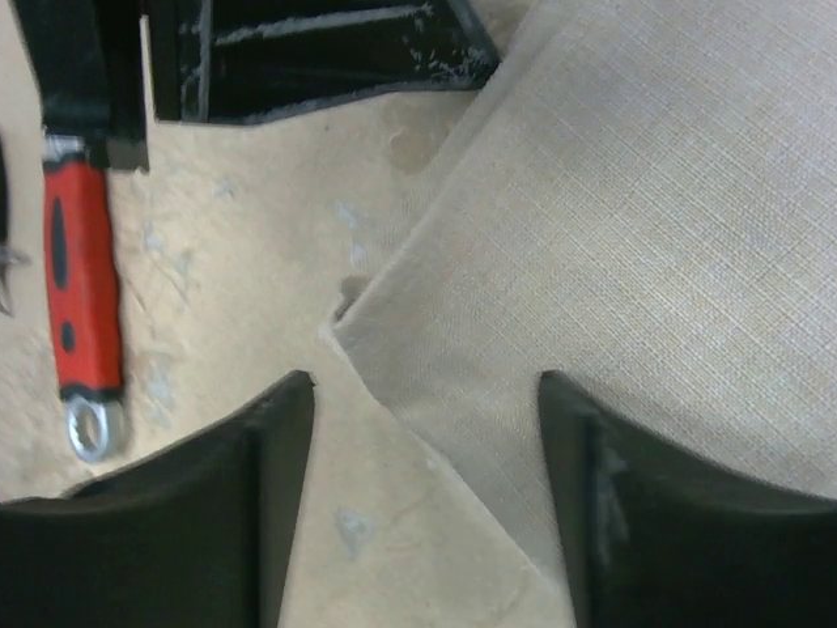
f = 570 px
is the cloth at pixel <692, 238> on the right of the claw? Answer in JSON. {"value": true}
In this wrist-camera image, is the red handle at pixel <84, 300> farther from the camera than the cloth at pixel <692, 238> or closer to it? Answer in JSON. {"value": "farther"}
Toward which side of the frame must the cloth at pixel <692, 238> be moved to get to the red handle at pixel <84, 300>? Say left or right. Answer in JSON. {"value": "left"}
